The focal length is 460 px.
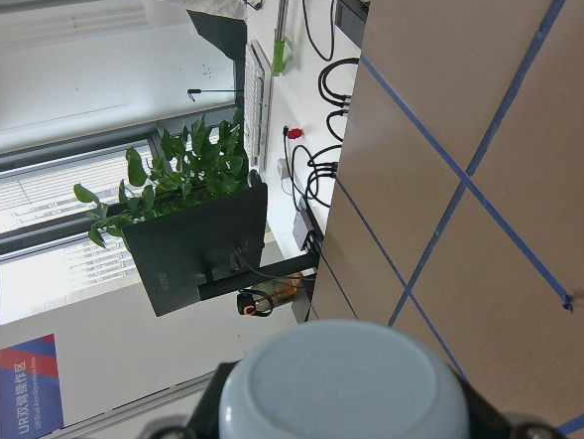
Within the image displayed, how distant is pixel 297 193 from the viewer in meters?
1.253

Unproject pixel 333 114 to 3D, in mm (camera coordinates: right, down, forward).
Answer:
(72, -180, 790)

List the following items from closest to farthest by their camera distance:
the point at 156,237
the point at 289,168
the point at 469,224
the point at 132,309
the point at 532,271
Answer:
1. the point at 532,271
2. the point at 469,224
3. the point at 156,237
4. the point at 289,168
5. the point at 132,309

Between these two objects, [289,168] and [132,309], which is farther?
[132,309]

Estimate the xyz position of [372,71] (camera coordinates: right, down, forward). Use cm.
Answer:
(10.4, -19.3, 59.7)

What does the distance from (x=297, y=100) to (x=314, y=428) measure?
3.309 ft

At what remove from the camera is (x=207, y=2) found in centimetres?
140.4

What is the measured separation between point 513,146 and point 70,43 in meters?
3.517

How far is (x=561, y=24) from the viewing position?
1.106 feet

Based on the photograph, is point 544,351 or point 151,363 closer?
point 544,351

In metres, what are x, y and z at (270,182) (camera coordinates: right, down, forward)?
(-0.070, -0.119, 1.477)

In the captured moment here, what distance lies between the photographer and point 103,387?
2312 millimetres

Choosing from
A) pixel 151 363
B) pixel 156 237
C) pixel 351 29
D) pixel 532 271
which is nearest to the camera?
pixel 532 271

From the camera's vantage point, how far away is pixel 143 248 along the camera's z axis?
994 millimetres

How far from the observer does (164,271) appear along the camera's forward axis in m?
1.096

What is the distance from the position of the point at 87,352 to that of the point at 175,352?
1.478 ft

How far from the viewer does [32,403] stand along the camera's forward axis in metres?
2.251

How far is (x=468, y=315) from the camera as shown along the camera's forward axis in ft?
1.822

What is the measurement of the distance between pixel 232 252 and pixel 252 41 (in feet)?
1.866

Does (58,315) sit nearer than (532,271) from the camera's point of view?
No

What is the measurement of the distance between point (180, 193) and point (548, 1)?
111.61 inches

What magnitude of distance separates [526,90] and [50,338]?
2656 millimetres

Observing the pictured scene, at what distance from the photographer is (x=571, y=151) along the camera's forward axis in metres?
0.360
